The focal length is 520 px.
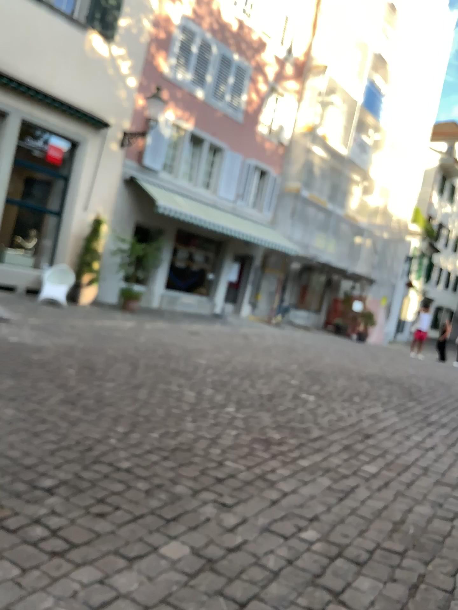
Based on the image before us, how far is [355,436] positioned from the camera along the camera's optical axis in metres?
4.68

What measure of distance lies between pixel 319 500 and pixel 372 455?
125 centimetres

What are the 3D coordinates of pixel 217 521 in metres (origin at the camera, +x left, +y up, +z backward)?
(0.06, -1.12, -2.59)

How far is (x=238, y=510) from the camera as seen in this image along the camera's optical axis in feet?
9.07

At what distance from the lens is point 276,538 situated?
98.6 inches

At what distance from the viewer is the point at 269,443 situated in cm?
407

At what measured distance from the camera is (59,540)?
2.22m

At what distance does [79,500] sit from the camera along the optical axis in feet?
8.55

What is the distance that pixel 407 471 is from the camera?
12.6 ft

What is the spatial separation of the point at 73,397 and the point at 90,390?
34cm

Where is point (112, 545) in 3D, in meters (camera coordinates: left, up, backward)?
(0.50, -1.07, -2.24)

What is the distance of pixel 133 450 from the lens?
3.44m

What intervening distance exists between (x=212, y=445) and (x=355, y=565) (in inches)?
63.2

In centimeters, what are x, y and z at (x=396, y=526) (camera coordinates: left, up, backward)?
(-92, -126, -285)

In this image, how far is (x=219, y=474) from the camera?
326 centimetres

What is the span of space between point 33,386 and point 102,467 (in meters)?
1.95
